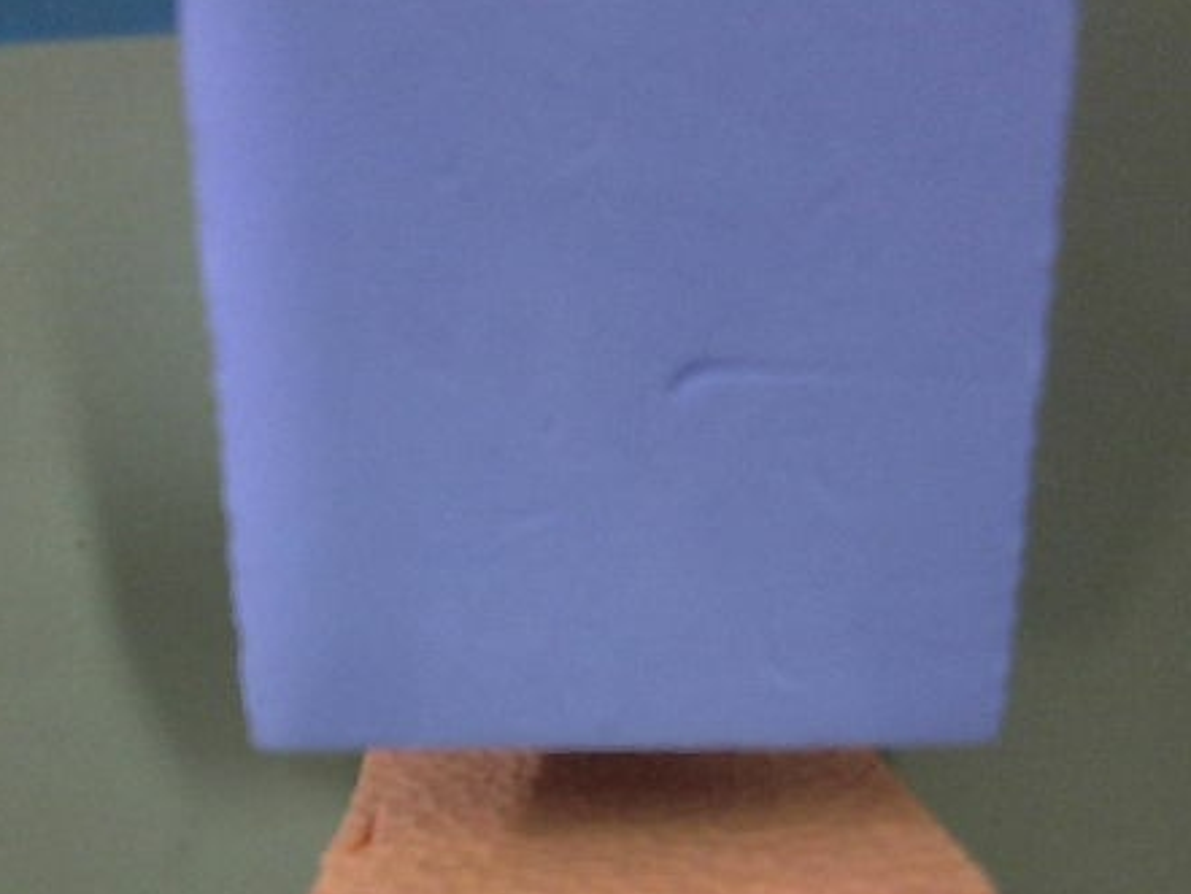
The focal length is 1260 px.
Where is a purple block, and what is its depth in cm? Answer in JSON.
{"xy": [627, 266], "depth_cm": 8.9}
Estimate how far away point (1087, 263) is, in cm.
15.0
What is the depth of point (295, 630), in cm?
9.7
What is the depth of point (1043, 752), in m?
0.168
